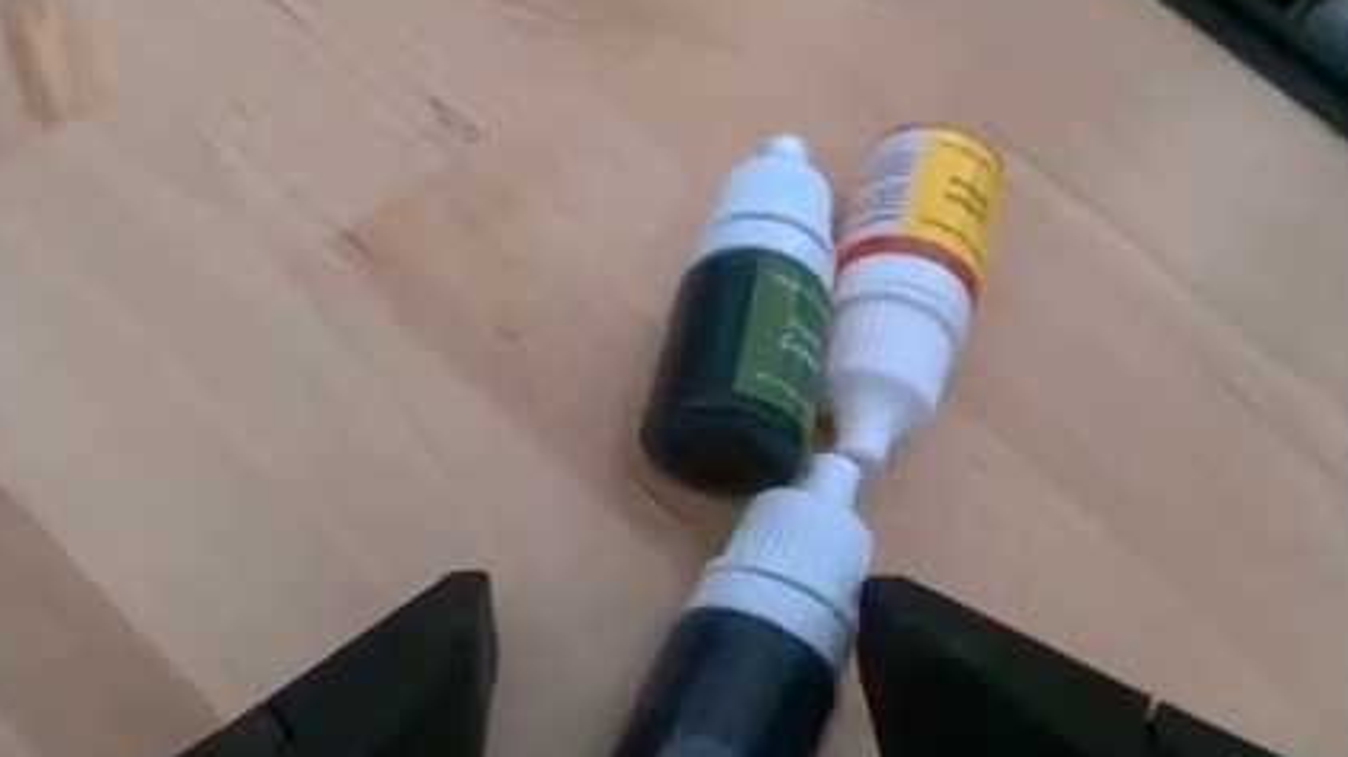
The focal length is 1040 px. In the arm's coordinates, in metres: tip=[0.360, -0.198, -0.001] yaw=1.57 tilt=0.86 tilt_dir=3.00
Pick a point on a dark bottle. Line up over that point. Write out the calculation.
Dark bottle: pixel (726, 697)
Going straight down, the gripper lands at: (682, 630)
Error right in the image ≈ 0.003 m
Error up in the image ≈ -0.009 m
Image right, in the arm's axes = (cos(yaw), sin(yaw)) = (cos(1.57), sin(1.57)) = (0.001, 1.000)
Image up, in the arm's axes = (-sin(yaw), cos(yaw)) = (-1.000, 0.001)
Move = error right × image right + error up × image up = 0.003 × (0.001, 1.000) + (-0.009) × (-1.000, 0.001) = (0.009, 0.003) m
Target = tip + move = (0.360, -0.198) + (0.009, 0.003) = (0.369, -0.195) m
Distance to move = √(0.009² + 0.003²) = 0.009 m
Lined up before the move (within 0.02 m)? 0.009 < 0.02, so yes
